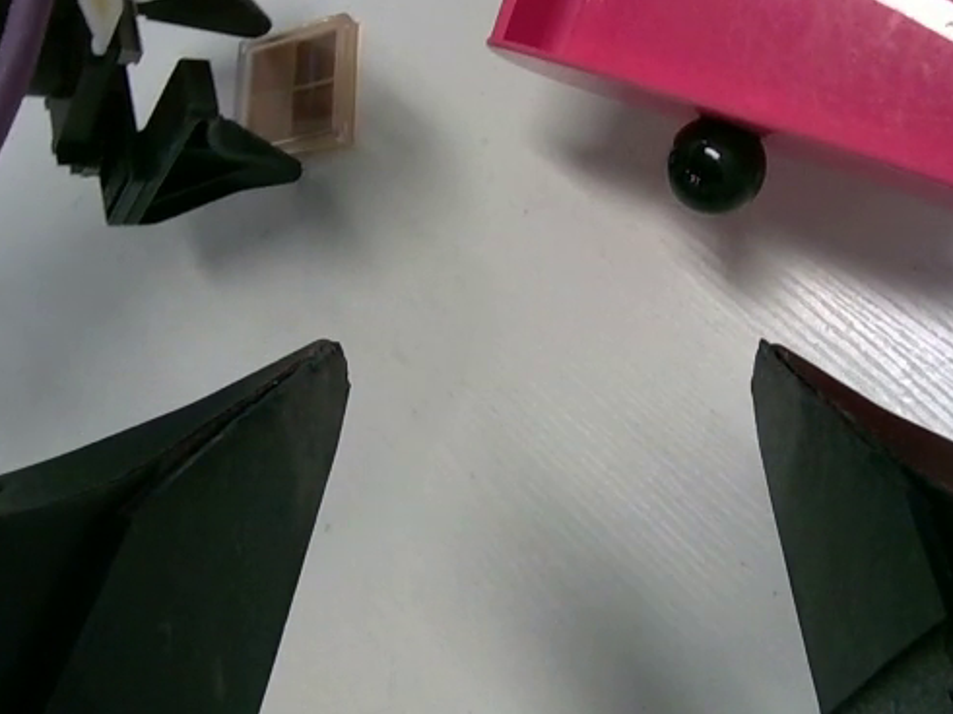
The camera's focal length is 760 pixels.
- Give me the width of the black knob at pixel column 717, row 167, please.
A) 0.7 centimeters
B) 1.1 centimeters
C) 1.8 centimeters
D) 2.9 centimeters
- D)
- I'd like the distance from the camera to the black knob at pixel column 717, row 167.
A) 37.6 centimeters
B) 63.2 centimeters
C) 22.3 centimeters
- C)
